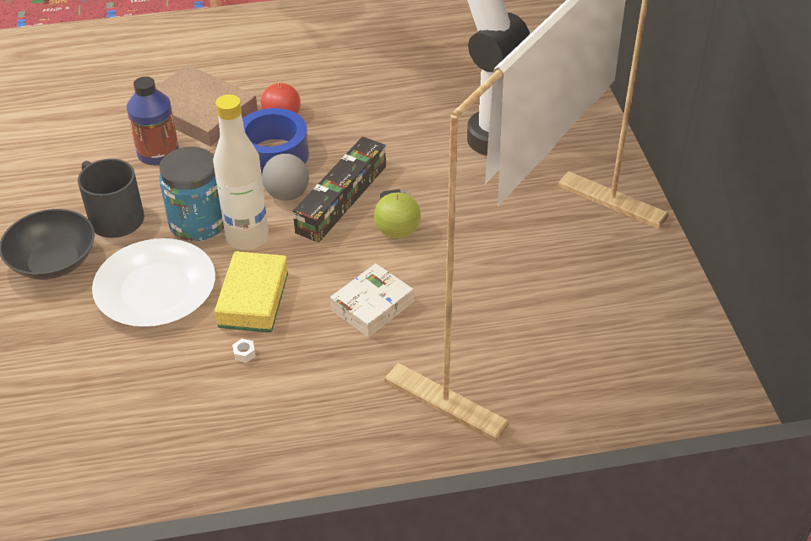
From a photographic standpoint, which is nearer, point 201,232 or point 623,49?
point 201,232

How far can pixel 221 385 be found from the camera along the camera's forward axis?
4.644ft

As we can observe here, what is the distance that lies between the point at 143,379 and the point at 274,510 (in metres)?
0.344

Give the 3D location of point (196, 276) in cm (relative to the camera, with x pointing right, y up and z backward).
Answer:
(-27.9, -0.8, -153.3)

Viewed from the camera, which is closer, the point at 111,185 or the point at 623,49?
the point at 111,185

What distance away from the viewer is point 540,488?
1198 mm

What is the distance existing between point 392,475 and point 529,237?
17.10 inches

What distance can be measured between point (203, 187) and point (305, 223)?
14.7cm

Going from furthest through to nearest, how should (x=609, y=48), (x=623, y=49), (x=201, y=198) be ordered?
1. (x=623, y=49)
2. (x=201, y=198)
3. (x=609, y=48)

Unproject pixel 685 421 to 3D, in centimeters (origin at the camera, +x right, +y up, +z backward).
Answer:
(33.5, -18.0, -137.3)

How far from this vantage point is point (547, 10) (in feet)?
6.529

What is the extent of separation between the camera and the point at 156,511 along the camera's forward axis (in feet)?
4.229

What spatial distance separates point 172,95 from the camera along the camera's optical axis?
1.779 meters

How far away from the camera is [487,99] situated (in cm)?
166.2

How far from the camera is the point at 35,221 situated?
1.581 meters

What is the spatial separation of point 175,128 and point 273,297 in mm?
378

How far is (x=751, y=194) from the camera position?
1.368 m
